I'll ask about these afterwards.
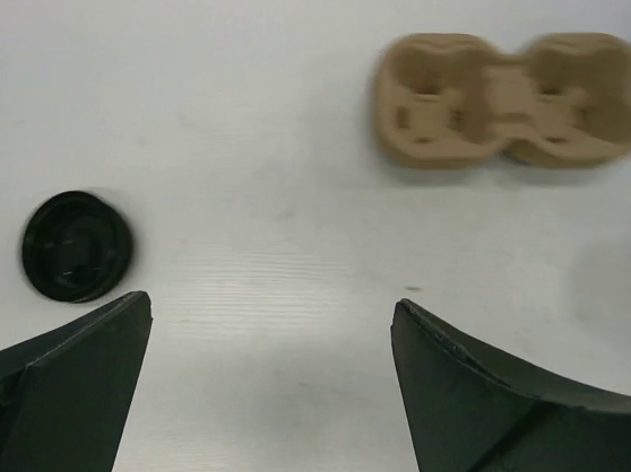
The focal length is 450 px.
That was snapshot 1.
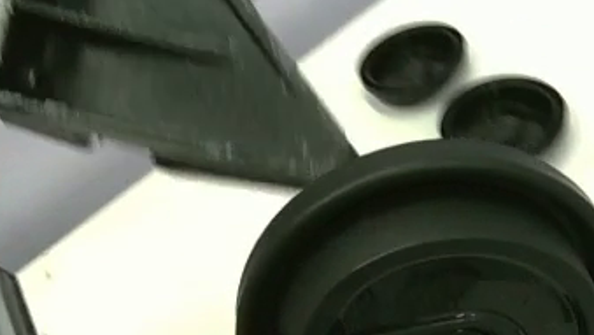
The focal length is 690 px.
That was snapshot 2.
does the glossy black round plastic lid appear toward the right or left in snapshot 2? right
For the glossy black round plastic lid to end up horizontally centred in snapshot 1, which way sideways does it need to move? right
